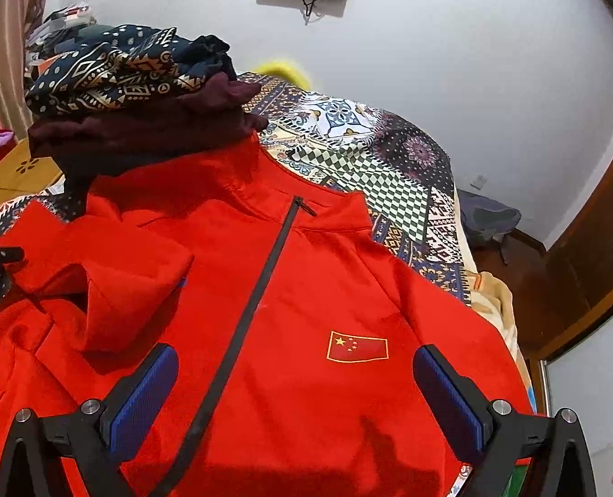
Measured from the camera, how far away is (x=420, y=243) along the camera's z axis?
0.448 metres

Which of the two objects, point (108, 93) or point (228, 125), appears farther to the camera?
point (228, 125)

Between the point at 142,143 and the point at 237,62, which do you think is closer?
the point at 142,143

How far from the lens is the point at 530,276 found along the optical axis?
1384 mm

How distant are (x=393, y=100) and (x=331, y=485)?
1.499 metres

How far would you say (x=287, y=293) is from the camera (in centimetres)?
28.8

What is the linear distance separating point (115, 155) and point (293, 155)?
0.894ft

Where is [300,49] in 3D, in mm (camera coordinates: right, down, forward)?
(-16, -980, 1115)

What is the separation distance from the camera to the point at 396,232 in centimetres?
42.6

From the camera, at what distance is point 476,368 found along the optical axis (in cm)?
22.4

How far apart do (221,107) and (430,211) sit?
0.436m

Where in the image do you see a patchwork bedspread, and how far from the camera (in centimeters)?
(393, 169), 56.9 centimeters

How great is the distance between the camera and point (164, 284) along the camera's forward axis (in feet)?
0.713

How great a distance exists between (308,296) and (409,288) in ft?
0.387

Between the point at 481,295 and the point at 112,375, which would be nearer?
the point at 112,375

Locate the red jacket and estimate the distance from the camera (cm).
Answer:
(302,314), 27.4 cm

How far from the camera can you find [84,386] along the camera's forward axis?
5.63 inches

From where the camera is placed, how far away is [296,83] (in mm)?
1247

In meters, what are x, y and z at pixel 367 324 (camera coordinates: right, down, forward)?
(0.064, 0.079, 0.282)
